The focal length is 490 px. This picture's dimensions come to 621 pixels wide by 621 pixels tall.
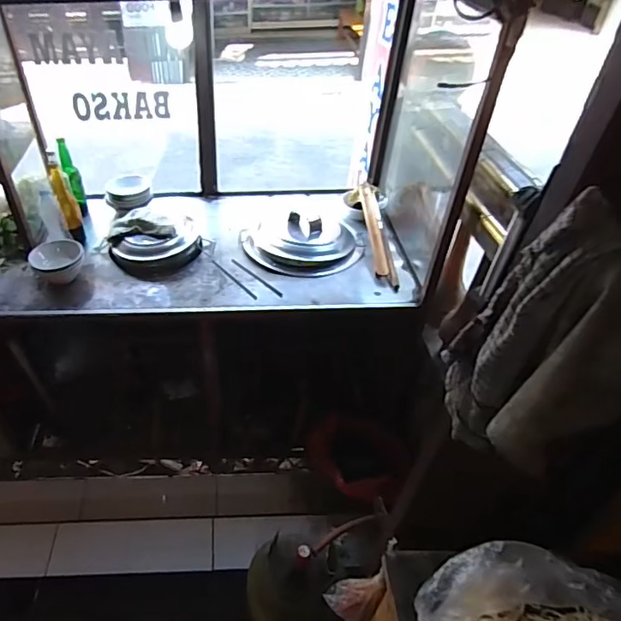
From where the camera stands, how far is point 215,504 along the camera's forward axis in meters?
1.747

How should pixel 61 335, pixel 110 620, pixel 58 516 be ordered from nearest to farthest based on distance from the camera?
1. pixel 110 620
2. pixel 58 516
3. pixel 61 335

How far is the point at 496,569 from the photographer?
24.01 inches

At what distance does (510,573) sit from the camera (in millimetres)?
609

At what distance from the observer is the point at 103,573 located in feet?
4.569

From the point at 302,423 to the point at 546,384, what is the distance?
1.378 meters

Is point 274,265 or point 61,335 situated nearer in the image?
point 274,265

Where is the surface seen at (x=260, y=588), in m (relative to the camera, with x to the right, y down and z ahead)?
(-0.134, 0.690, 1.170)

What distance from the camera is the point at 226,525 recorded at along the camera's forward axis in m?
1.505

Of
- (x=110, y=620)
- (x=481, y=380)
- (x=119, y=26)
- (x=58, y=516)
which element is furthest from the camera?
(x=58, y=516)

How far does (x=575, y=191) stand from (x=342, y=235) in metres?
1.192

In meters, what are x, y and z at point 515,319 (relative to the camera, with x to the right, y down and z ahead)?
(0.199, 0.012, 0.545)

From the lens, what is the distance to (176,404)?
2014mm

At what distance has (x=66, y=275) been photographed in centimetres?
145.3

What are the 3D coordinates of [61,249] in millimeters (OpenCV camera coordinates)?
(-781, -185, 1419)

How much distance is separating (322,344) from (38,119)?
125.3 cm

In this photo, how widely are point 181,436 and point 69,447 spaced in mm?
480

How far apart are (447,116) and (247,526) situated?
138.9cm

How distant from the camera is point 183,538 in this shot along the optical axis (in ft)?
4.844

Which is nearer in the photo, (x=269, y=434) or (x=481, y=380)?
(x=481, y=380)

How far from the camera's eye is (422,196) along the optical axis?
177.8 cm

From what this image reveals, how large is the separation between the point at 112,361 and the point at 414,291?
1.286 metres

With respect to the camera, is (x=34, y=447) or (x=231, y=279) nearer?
(x=231, y=279)
